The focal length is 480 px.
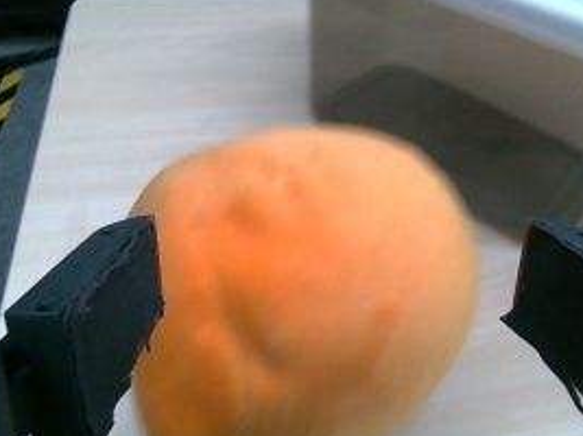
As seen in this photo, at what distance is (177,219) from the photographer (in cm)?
14.0

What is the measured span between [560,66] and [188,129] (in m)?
0.226

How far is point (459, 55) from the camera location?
24.2 cm

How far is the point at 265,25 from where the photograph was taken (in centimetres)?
44.3

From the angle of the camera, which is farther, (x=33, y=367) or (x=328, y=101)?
(x=328, y=101)

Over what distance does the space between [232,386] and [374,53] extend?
21.8cm

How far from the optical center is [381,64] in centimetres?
27.9

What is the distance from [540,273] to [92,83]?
0.354 metres

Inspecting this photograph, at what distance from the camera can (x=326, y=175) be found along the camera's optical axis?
0.151 m

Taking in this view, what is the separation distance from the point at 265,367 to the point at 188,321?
0.079ft

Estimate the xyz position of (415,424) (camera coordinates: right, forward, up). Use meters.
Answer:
(0.054, 0.205, -0.090)

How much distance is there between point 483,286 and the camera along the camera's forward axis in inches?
10.12

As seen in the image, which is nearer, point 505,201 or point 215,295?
point 215,295

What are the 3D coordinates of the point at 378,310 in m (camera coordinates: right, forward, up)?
(0.024, 0.131, -0.026)

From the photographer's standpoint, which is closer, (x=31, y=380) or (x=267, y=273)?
(x=31, y=380)

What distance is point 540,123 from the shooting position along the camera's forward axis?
0.772 feet

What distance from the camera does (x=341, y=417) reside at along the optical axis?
5.21 inches

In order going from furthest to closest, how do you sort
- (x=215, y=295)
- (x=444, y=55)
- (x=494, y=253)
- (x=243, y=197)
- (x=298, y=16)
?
1. (x=298, y=16)
2. (x=494, y=253)
3. (x=444, y=55)
4. (x=243, y=197)
5. (x=215, y=295)

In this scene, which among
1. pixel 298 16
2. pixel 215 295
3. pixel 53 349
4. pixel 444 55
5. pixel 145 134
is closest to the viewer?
pixel 53 349

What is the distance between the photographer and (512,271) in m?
0.265

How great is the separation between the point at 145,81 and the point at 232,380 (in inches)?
11.80

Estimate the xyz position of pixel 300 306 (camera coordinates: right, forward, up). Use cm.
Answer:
(0.2, 12.7, -2.4)

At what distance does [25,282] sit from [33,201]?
0.190ft
